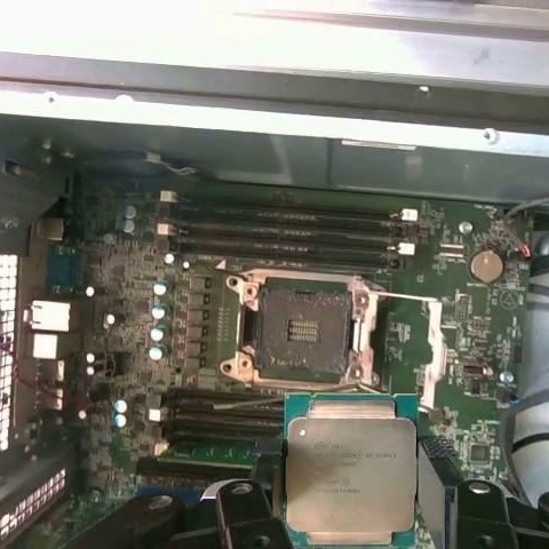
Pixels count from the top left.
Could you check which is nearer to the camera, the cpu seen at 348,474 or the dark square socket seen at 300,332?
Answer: The cpu.
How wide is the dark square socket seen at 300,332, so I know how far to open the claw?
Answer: About 6.1cm.
